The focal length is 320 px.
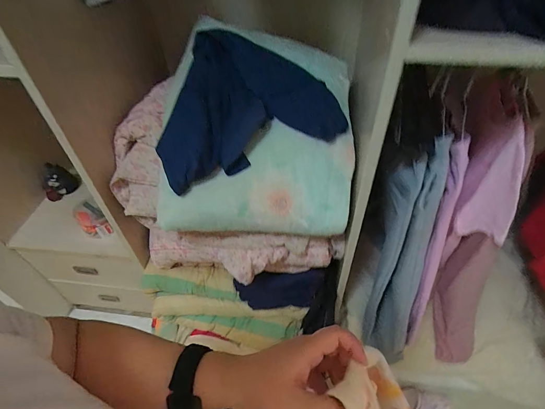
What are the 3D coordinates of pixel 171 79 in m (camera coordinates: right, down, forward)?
(-0.237, -0.294, 0.760)

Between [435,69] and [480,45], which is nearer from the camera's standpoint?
[480,45]

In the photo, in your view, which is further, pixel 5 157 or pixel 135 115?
pixel 5 157

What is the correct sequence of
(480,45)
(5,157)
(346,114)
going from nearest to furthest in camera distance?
(480,45) < (346,114) < (5,157)

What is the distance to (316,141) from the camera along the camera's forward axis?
659mm

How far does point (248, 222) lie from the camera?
66.7 centimetres

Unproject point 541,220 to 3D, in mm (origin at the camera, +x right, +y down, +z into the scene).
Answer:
(849, 52, 1023)

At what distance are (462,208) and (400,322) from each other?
362 mm

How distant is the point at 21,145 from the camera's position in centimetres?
96.7

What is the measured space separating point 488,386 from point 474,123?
2.883 feet

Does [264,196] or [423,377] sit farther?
[423,377]

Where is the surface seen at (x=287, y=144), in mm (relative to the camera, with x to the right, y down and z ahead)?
(30, -121, 649)

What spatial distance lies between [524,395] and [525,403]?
30mm

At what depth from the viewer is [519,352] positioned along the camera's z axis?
101.7 cm

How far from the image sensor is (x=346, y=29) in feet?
2.62

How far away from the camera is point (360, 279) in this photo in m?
1.07

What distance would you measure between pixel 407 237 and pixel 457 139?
23.4 cm

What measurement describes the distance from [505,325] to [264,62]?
111.4cm

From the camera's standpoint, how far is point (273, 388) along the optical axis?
0.967ft

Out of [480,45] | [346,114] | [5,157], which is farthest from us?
[5,157]

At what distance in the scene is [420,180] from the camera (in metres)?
0.64

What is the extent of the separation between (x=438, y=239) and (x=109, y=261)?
891mm

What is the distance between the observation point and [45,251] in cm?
95.8
